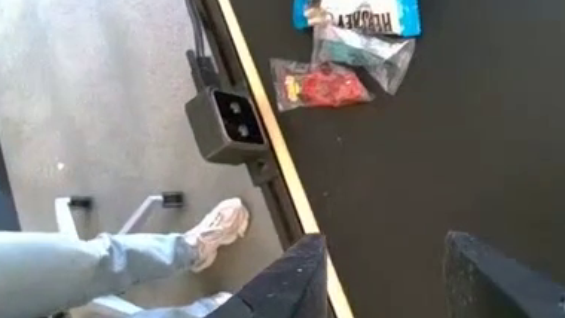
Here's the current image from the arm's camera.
ok so the spot at x=225, y=286 and the spot at x=115, y=100, which one is further away from the camera in this shot
Answer:
The spot at x=115, y=100
How far does the spot at x=256, y=248 lie from the point of view of this shot?
Answer:
4.5ft
Between the spot at x=15, y=159 and the spot at x=265, y=17, how far is it?
Answer:
6.0ft
